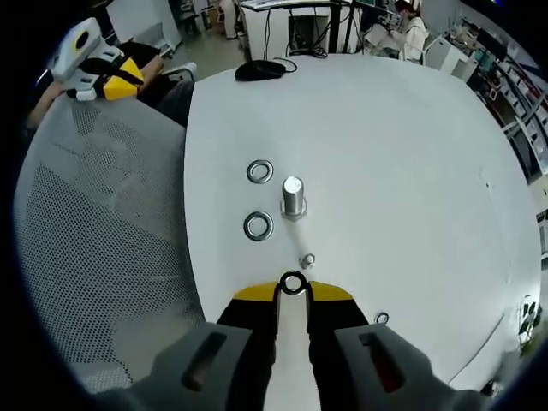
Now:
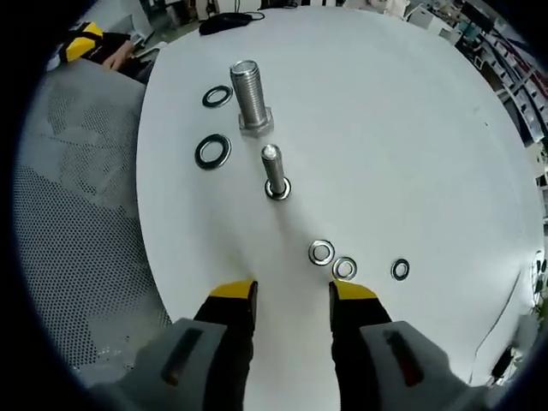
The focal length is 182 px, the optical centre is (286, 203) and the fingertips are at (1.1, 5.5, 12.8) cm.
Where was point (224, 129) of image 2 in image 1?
[267, 208]
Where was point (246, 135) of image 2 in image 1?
[286, 218]
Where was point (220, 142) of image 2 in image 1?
[264, 219]
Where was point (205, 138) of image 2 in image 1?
[250, 213]
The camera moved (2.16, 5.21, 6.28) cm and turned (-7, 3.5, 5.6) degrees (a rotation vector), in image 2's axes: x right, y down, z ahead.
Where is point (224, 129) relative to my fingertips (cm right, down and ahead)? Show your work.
In image 1: (267, 208)
Lens distortion: too large to triangulate
Depth by eye ≈ 15.4 cm
Right of the camera ≈ -5.9 cm
Down from the camera ≈ -7.0 cm
From the fingertips = (right, down, depth) - fingertips = (-5.9, -7.0, 15.4) - (1.1, 5.5, 12.8) = (-7.0, -12.5, 2.6) cm
Is that point where the fingertips would close? no
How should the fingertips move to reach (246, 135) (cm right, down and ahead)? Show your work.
In image 1: (286, 218)
Lens distortion: too large to triangulate
Depth by eye ≈ 15.0 cm
Right of the camera ≈ -3.6 cm
Down from the camera ≈ -6.0 cm
From the fingertips = (right, down, depth) - fingertips = (-3.6, -6.0, 15.0) - (1.1, 5.5, 12.8) = (-4.7, -11.5, 2.2) cm
Is that point where the fingertips would close? no
